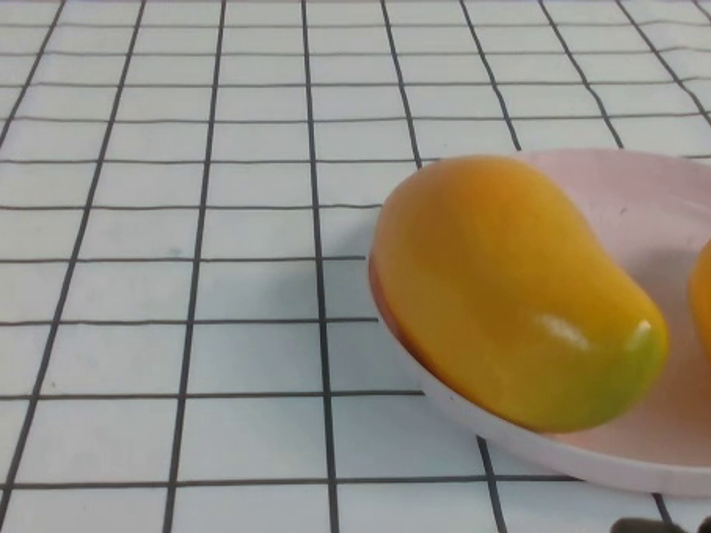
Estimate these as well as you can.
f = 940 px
For a 0.04 m opening, is the fruit near x=496, y=282 narrow enough? (yes/no)
no
